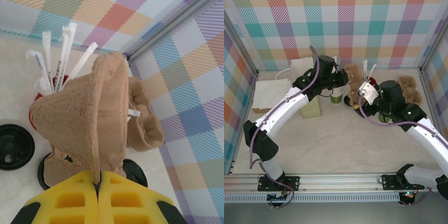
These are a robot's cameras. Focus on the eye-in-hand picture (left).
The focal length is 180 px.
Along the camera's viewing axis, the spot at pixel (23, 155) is 34.6 cm out.
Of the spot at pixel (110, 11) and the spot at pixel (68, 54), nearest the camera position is the spot at pixel (68, 54).
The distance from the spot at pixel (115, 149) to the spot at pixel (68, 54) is 25.5 cm.
